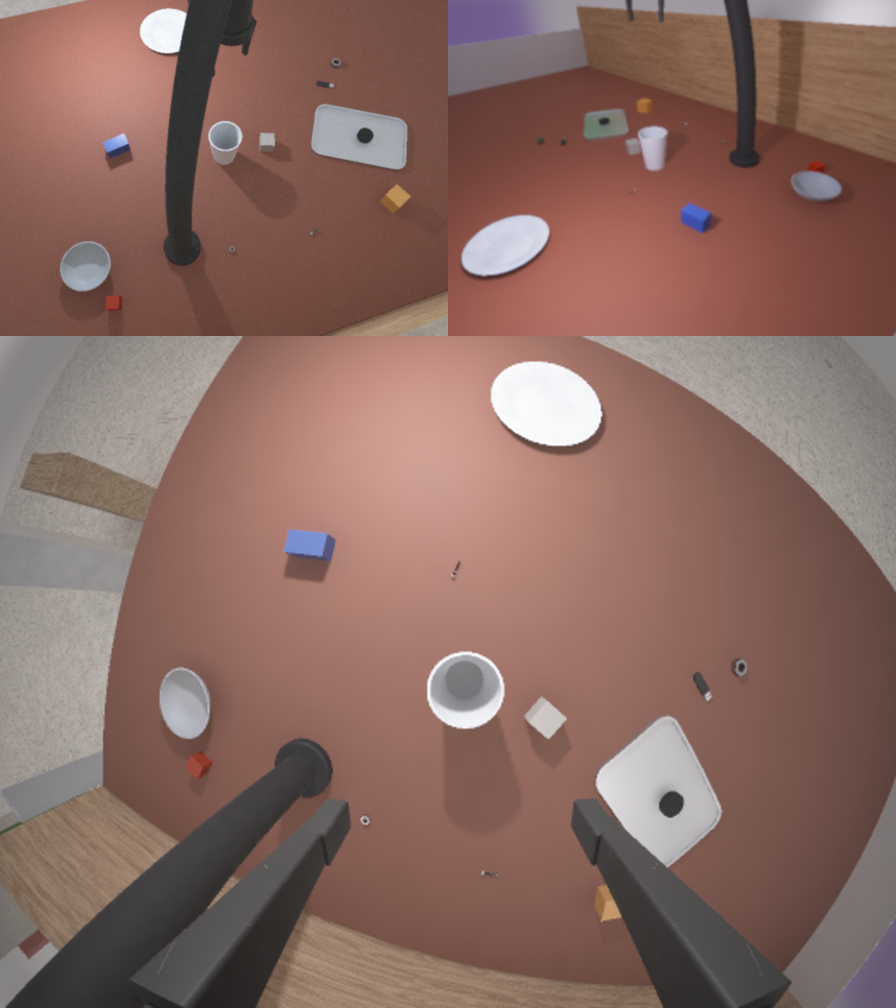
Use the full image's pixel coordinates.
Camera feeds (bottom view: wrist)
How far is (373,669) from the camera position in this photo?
0.51m

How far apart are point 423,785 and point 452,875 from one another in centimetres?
16.5

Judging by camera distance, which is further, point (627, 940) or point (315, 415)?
point (627, 940)

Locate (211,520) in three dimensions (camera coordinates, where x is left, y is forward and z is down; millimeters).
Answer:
(386, 499, -254)

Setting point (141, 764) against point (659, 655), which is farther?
point (141, 764)

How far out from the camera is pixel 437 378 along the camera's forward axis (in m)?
0.47

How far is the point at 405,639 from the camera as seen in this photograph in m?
0.51

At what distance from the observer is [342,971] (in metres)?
0.46

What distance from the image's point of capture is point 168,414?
1.35m

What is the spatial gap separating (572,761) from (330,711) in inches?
14.10

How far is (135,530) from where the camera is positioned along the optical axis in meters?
1.42

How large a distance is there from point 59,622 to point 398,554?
8.702 ft

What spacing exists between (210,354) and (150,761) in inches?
91.68

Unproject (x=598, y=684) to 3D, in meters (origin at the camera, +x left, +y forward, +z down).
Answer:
(-0.213, 0.504, 0.017)

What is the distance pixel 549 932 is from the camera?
1.787 feet

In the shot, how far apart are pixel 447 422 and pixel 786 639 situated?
685mm

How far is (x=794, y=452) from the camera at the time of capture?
1.25 meters

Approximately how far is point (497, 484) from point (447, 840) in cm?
53.0

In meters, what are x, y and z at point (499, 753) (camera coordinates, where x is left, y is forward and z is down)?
(-0.074, 0.517, 0.115)

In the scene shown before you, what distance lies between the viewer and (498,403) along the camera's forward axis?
0.46 m
